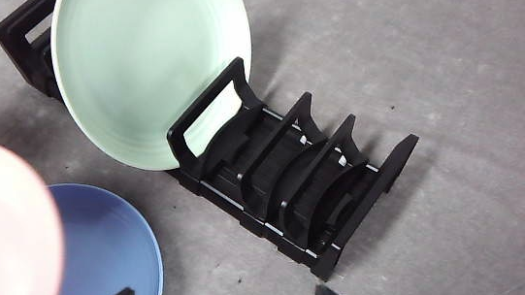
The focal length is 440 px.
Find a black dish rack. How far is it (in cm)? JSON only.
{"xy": [302, 187], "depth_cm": 34.2}
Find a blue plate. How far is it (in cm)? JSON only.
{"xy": [112, 246], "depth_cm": 39.9}
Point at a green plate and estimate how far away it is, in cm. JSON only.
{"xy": [144, 35], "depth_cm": 38.9}
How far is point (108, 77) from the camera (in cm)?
37.4
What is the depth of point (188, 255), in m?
0.400
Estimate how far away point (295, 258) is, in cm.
38.5
